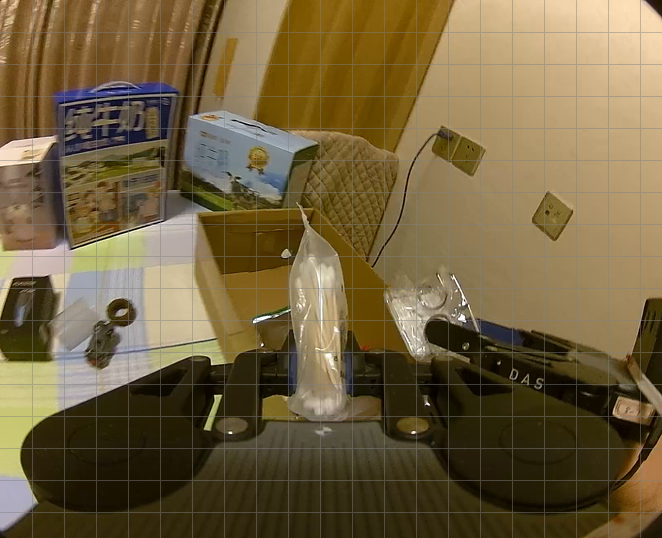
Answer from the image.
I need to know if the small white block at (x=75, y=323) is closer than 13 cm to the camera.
no

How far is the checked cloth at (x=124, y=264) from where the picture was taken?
46.6 cm

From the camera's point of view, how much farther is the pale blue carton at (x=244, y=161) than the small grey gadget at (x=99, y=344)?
26.4 cm

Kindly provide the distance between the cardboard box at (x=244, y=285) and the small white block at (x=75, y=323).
29.6 cm

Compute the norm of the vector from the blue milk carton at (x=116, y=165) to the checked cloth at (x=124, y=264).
17.6 cm

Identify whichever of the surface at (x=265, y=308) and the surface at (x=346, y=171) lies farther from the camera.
the surface at (x=346, y=171)

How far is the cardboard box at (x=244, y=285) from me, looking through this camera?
52.7 cm

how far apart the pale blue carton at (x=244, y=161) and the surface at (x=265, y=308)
29.9 cm

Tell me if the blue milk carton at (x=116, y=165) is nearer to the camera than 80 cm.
yes

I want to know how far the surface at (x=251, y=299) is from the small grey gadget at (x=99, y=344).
26.0 cm

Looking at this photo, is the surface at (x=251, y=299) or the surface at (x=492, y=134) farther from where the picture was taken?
the surface at (x=492, y=134)

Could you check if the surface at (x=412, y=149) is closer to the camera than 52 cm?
no

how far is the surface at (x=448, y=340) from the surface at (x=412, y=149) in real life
86.2 cm

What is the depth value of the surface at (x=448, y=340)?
19.6 cm

